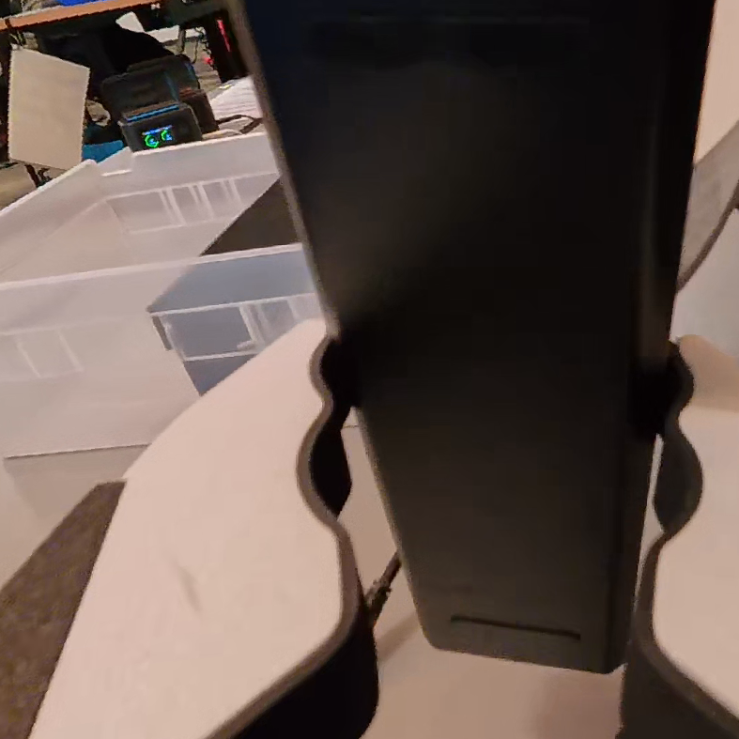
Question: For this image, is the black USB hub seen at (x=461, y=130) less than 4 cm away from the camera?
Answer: no

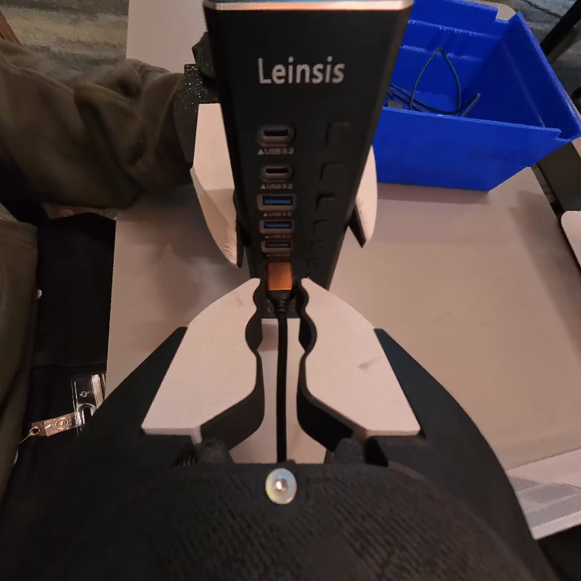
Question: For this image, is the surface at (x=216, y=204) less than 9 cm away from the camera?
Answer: no

